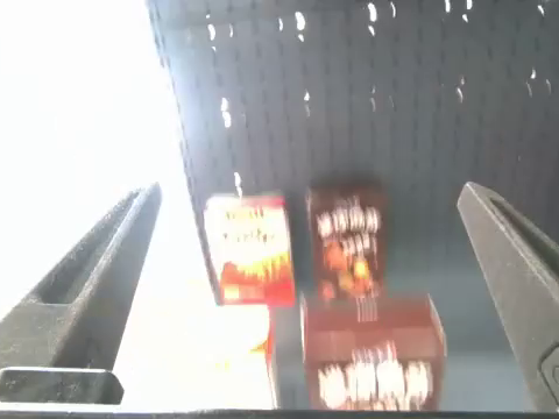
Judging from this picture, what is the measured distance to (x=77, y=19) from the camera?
410 millimetres

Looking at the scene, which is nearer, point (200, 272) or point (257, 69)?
point (257, 69)

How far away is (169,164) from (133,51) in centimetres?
13.3

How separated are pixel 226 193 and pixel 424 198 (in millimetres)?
251

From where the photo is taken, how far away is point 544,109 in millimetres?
430

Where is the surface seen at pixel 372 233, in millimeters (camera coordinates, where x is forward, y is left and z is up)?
(487, -118, -30)

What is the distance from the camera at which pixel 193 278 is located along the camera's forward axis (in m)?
0.533

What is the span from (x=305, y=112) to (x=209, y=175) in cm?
14.3

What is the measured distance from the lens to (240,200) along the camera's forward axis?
480mm

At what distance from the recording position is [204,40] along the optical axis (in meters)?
0.417

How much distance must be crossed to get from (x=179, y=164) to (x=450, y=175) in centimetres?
33.4

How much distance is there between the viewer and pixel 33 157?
47.6 centimetres

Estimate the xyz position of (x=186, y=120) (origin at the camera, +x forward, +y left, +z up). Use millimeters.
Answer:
(456, 110, 106)

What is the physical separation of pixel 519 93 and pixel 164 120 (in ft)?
1.336

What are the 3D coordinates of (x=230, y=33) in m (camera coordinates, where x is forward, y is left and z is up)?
(0.413, 0.053, 0.190)

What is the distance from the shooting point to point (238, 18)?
1.333ft

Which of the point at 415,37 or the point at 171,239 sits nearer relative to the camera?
the point at 415,37

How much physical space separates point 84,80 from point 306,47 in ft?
0.840

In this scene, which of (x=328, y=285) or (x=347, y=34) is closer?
(x=347, y=34)

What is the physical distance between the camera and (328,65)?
423 mm

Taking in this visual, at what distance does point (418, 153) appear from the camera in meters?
0.458
